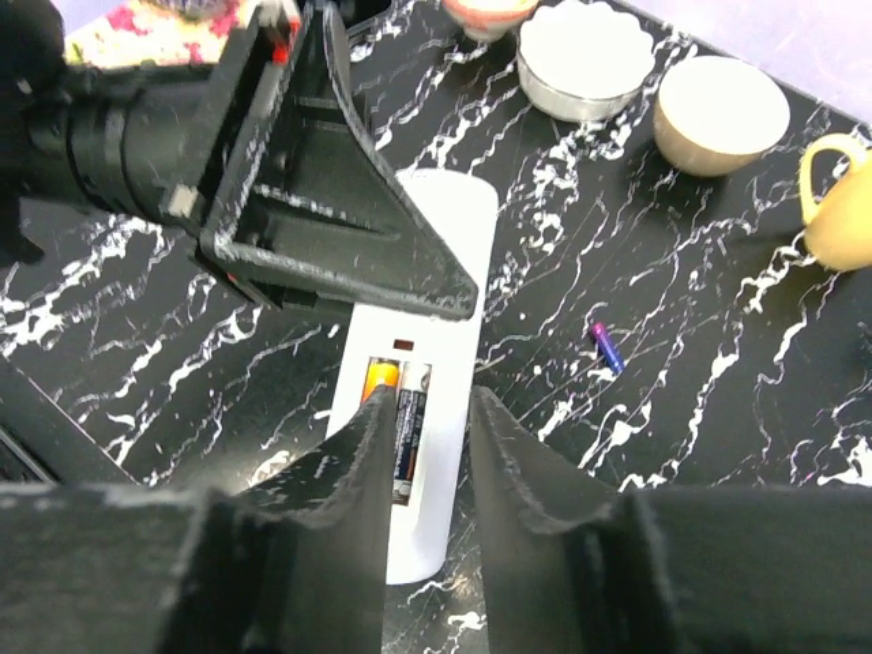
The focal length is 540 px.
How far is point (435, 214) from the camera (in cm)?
18.8
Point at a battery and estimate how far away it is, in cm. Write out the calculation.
Pixel: (416, 374)
Edges: (395, 504), (417, 362)
Size in pixels = sqrt((417 - 395)^2 + (504 - 362)^2) = 144 px
Physical size: about 4.5 cm
Depth = focal length * physical size / size in pixels = 540 * 4.5 / 144 = 16.9 cm
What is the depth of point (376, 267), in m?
0.175
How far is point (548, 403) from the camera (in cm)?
42.1
